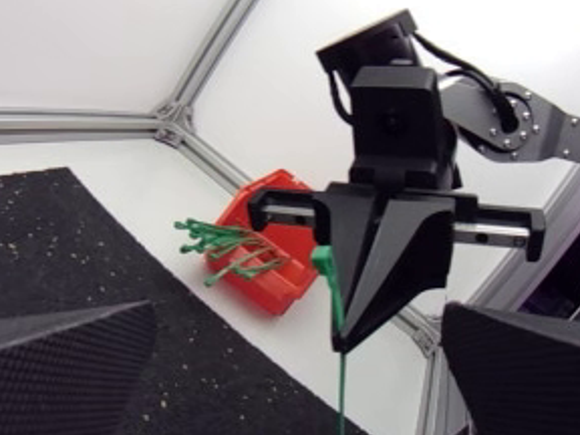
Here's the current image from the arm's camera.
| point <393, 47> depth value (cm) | 25.2 |
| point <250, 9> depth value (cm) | 84.4 |
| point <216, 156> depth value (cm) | 90.7 |
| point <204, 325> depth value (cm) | 49.6 |
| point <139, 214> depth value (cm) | 62.6 |
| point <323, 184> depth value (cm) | 86.3 |
